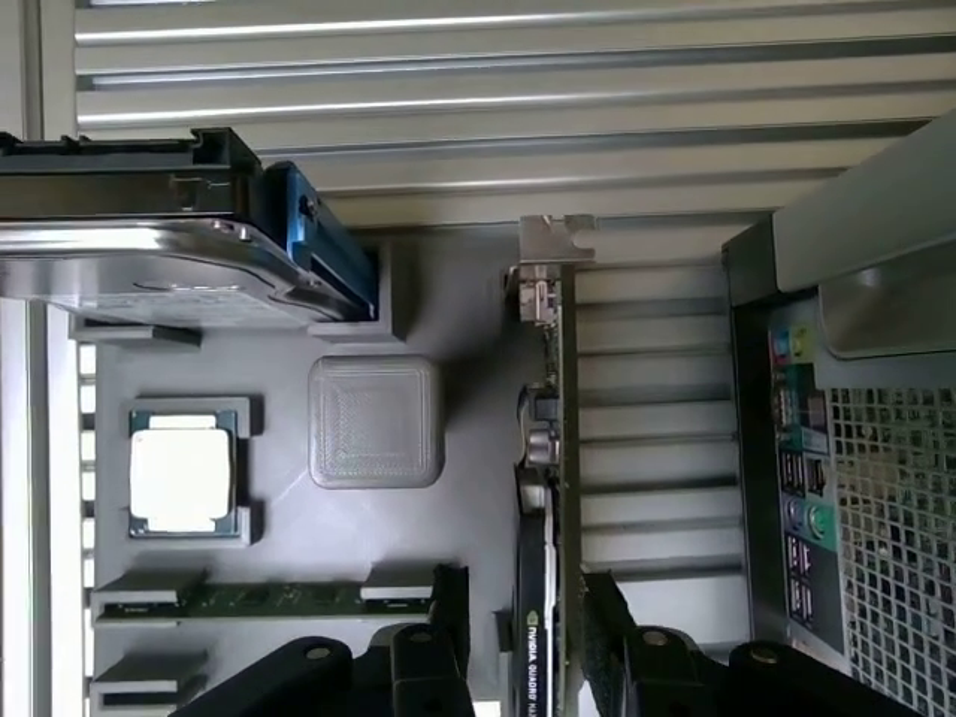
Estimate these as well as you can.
To stop the gpu at pixel (547, 456) from being pushed sideways into the square processor chip at pixel (179, 471), which side of the gpu at pixel (547, 456) should a stopper go on, right or left, as the camera sees it?
1. left
2. right
=> 1. left
When rendering a z-buffer whose values increase with distance from the camera, which has the larger value, the gpu at pixel (547, 456) or the plain grey square block at pixel (374, 421)?
1. the gpu
2. the plain grey square block
=> 1. the gpu
If the image is rotated 180 degrees, which side of the gpu at pixel (547, 456) does the hard drive at pixel (148, 254) end up on: right or left?
1. right
2. left
=> 1. right
When painting this scene from back to front, would the memory stick at pixel (254, 598) be painted after the hard drive at pixel (148, 254)?
1. yes
2. no
=> 2. no
Would lifting the square processor chip at pixel (179, 471) straight up in the picture leave it on the right side of the image?
1. no
2. yes
=> 1. no
Which direction, right or left in the image, do you nudge the hard drive at pixel (148, 254) to move it nearer the silver bracket at pixel (556, 245)?
1. left
2. right
=> 2. right
